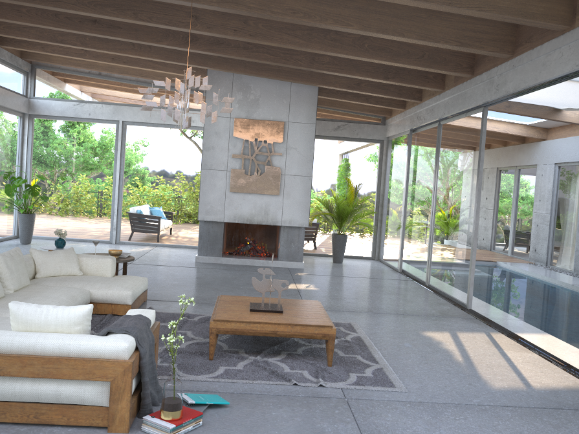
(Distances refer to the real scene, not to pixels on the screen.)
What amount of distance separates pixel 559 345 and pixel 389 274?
4.65m

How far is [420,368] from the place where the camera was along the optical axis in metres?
4.96

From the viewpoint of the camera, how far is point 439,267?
9.06 metres

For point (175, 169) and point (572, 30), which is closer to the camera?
point (572, 30)

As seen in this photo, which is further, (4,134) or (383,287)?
(4,134)

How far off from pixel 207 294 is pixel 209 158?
3.59m

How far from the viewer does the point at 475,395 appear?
439cm

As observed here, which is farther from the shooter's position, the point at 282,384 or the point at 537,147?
the point at 537,147

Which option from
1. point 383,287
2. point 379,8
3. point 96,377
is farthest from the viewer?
point 383,287

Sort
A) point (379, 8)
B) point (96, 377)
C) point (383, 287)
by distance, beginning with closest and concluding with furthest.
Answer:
1. point (96, 377)
2. point (379, 8)
3. point (383, 287)

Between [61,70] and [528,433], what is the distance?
11.6 meters

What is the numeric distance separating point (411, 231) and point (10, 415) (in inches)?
333

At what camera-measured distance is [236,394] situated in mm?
4033

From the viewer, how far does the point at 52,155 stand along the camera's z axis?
40.5ft

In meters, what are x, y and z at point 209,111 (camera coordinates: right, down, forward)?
(-0.70, -0.92, 4.97)

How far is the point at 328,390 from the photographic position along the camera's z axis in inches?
167

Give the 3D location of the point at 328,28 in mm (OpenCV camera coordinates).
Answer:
(438, -2133, 6459)

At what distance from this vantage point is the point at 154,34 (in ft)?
27.9

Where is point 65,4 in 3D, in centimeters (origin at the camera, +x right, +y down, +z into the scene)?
(-287, -272, 728)

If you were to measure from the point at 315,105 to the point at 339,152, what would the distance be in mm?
2400

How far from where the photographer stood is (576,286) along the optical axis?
10.8m

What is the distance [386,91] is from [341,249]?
341 cm

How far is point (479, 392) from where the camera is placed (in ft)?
14.7
